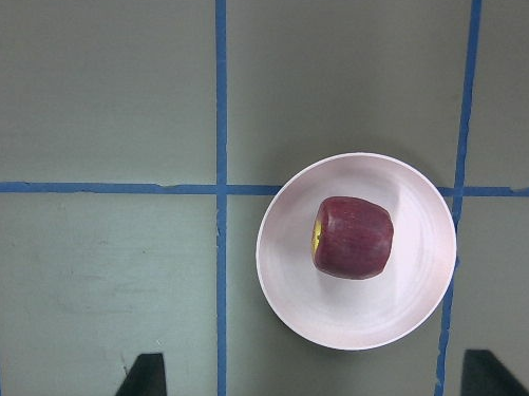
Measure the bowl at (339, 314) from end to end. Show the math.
True size: about 19.8 cm
Edges: (256, 251), (455, 251)
Size in the image = 455 - 256 = 199 px
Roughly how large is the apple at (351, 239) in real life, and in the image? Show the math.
True size: about 7.3 cm
Edges: (346, 278), (358, 198)
Size in the image = sqrt((358 - 346)^2 + (278 - 198)^2) = 81 px
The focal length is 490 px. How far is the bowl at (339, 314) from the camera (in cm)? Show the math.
Depth = focal length * true size / size in the image = 490 * 19.8 / 199 = 48.8 cm
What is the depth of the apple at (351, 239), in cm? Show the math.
Depth = focal length * true size / size in the image = 490 * 7.3 / 81 = 44.2 cm
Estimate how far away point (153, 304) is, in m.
0.52
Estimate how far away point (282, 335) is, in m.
0.53
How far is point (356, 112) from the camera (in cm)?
48.6
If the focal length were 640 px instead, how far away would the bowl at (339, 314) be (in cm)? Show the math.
Depth = focal length * true size / size in the image = 640 * 19.8 / 199 = 63.7 cm
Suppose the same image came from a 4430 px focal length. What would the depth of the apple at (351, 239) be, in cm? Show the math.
Depth = focal length * true size / size in the image = 4430 * 7.3 / 81 = 399.2 cm
